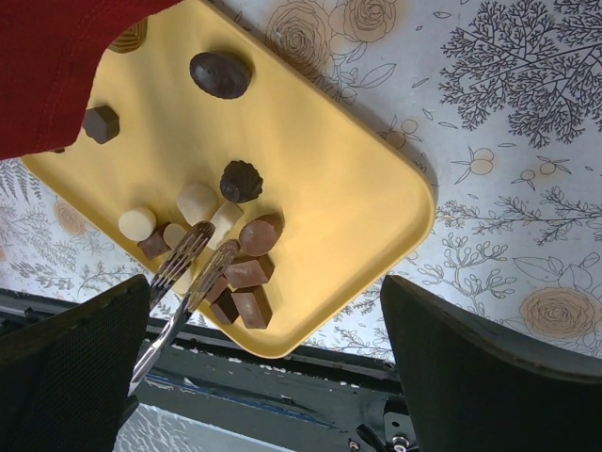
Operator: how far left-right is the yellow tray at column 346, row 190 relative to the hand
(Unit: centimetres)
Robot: 4.9 centimetres to the right.
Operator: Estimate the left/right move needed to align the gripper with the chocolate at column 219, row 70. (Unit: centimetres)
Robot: 2.7 centimetres to the left.
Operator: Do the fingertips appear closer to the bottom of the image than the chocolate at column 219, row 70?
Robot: Yes.
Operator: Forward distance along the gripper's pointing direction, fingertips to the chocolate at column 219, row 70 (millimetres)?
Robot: 135 millimetres.
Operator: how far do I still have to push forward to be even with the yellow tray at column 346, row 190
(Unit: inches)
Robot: 4.0 inches.
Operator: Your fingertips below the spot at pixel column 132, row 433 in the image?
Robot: No.
